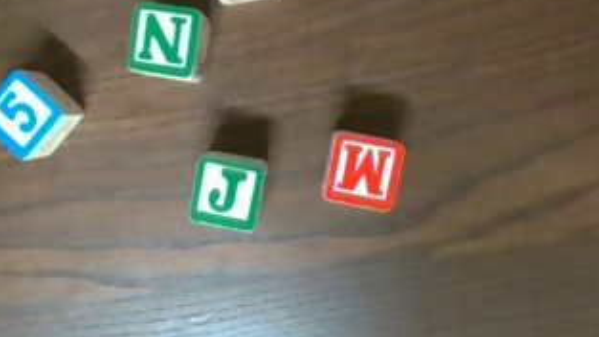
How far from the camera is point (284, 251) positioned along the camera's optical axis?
30.6 cm

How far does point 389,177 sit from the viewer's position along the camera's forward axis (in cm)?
27.3

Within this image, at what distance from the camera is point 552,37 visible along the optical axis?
0.30 m

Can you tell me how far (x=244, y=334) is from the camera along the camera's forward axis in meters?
0.31

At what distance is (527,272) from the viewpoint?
30.8cm

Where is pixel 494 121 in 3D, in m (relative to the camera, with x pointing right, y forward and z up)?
(0.089, 0.302, 0.021)

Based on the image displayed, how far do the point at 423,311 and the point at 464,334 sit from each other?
0.074 feet

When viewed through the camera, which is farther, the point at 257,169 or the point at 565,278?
the point at 565,278

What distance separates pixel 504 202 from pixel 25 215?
236 millimetres

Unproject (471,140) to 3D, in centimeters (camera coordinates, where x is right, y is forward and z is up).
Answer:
(7.9, 30.3, 1.2)

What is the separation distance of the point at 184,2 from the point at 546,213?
198 millimetres

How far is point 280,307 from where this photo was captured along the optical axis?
1.012 feet

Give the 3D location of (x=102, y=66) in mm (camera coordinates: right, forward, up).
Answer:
(-96, 297, 50)

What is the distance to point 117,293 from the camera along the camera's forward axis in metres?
0.31

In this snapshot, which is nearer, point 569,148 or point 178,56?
point 178,56

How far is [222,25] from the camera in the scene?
11.68 inches

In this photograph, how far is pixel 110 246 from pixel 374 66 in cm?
15.6

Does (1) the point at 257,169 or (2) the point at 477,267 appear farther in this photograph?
(2) the point at 477,267

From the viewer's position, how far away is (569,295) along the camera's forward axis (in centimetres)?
30.9

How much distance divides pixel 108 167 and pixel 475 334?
0.652 feet
